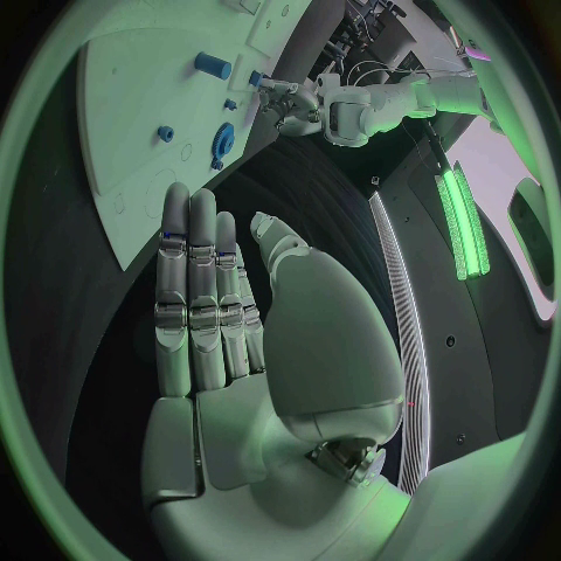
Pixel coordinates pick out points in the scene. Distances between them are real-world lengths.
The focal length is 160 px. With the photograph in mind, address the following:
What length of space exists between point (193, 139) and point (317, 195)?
1.349 metres

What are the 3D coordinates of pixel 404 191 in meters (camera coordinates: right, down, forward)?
(2.330, -1.296, 2.104)

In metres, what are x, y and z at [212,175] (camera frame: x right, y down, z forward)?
(-0.140, -0.185, 0.303)

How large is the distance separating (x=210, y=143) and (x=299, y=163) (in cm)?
150.9

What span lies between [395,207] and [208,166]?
3122mm

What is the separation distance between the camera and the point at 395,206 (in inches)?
87.60

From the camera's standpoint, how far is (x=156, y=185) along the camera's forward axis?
0.155 metres

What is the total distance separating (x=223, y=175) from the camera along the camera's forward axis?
383 millimetres

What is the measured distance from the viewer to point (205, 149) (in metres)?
0.219

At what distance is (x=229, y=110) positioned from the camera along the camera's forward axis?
0.698 ft

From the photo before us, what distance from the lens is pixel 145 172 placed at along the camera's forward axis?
12.5cm

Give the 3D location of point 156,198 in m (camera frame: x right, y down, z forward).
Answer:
(-0.165, -0.091, 0.169)

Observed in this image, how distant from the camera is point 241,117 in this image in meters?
0.265

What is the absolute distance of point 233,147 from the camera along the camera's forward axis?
0.321 meters

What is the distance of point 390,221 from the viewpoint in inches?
87.94

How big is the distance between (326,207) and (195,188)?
1.318m

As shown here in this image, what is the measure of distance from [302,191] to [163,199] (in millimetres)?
1195
